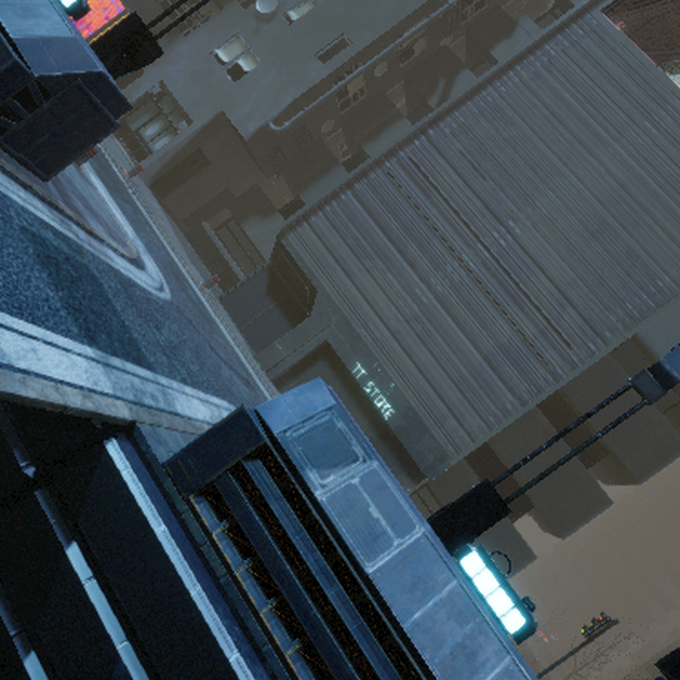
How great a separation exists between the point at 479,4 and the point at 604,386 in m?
16.1

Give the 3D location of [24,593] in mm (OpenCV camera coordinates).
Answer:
(-3355, 2723, 6105)

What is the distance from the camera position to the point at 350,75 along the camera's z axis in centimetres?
2206

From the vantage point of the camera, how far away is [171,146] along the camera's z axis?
22537 millimetres

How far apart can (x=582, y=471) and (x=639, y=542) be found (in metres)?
65.0

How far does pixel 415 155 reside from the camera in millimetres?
18969

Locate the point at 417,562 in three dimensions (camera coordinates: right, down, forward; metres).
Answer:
(0.87, 2.50, 6.29)

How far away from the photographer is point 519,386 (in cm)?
1654

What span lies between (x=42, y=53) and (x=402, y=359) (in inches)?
452

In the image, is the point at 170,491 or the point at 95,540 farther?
the point at 170,491

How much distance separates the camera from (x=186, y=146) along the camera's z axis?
2291 centimetres

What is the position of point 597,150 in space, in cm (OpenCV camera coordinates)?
(783, -568, 1792)

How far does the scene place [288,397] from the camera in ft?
23.5

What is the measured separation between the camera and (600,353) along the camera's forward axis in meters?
16.2

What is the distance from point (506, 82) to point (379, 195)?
17.7ft

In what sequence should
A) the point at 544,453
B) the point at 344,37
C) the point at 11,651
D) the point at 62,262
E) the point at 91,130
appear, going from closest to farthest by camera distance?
the point at 11,651, the point at 62,262, the point at 91,130, the point at 544,453, the point at 344,37

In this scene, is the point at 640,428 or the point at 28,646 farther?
the point at 640,428

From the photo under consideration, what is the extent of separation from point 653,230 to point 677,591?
71042mm

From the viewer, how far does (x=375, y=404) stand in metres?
17.2

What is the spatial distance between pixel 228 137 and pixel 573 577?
70.7 m

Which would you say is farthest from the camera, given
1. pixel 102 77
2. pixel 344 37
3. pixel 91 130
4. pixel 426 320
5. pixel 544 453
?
pixel 344 37

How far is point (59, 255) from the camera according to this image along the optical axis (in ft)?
27.8
